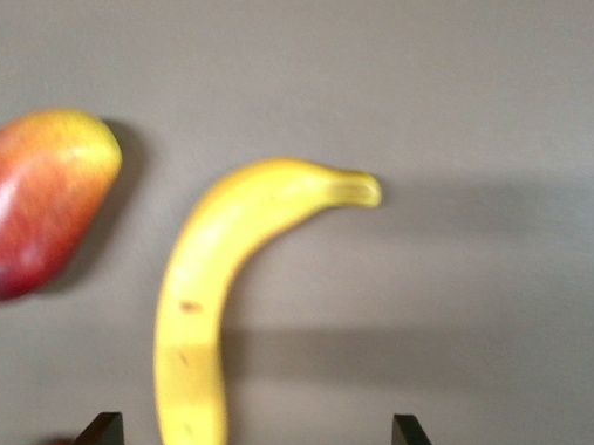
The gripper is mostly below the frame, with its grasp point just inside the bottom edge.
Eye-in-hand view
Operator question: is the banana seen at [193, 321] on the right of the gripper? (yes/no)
No
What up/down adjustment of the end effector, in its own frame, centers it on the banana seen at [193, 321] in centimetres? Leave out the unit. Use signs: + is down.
-3
